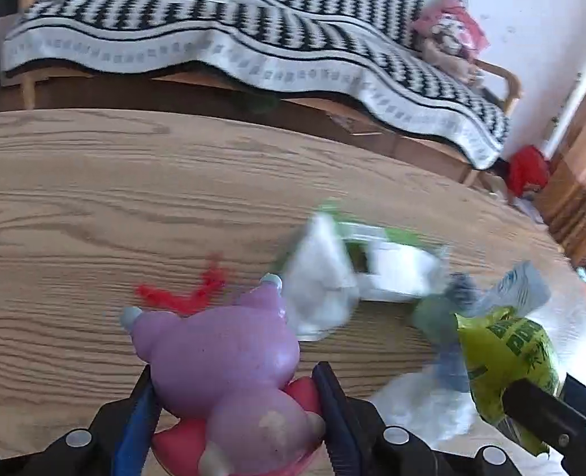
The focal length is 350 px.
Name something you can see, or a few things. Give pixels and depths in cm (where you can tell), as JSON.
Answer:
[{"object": "wooden table", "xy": [7, 234], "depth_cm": 20.5}, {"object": "popcorn bag", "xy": [509, 353], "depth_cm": 13.4}, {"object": "red scrap", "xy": [185, 304]}]

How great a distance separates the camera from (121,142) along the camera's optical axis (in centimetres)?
32.1

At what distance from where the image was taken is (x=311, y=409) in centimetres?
9.5

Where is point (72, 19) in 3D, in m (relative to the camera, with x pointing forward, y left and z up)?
(0.657, 0.543, 0.621)

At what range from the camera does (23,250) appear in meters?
0.20

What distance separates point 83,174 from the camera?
27.4 centimetres

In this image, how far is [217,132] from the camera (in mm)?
380

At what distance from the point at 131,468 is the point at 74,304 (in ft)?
0.54

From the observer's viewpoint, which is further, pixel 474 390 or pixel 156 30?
pixel 156 30

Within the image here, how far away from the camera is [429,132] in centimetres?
102.6

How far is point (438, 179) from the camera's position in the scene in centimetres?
49.2

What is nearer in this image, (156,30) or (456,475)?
(456,475)

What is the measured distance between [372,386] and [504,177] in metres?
2.41

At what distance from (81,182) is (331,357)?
25.6 centimetres

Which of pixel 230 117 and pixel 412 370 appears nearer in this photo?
pixel 412 370

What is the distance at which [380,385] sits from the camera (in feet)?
0.75

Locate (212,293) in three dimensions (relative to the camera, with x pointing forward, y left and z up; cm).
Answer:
(23.3, 5.6, -3.8)

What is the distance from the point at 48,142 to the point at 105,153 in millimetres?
74
